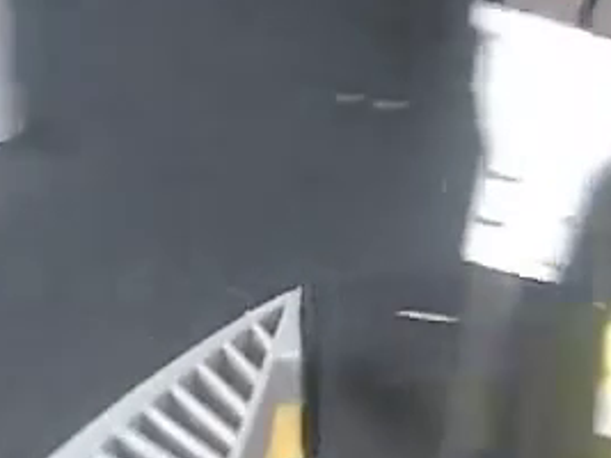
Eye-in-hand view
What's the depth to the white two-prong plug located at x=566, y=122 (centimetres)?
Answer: I'd say 14.9 cm.
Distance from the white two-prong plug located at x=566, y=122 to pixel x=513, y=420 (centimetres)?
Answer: Approximately 5.2 cm.
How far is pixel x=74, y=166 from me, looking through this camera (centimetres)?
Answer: About 17.6 cm.
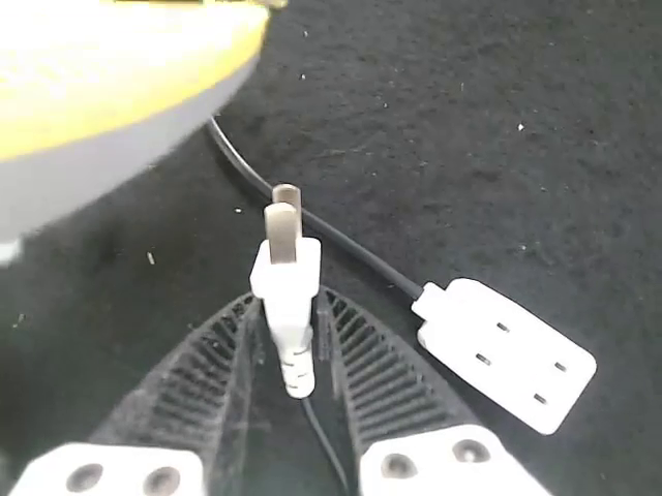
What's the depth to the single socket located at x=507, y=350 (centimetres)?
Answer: I'd say 14.6 cm.
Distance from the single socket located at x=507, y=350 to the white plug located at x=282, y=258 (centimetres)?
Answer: Approximately 8.0 cm.
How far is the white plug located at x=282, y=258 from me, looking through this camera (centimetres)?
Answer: About 11.2 cm.
